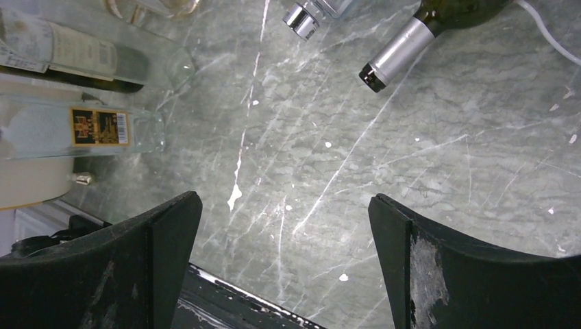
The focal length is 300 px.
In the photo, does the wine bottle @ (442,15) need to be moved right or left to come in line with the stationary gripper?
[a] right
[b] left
[b]

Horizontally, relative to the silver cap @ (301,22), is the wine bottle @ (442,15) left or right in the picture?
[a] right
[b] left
[a]

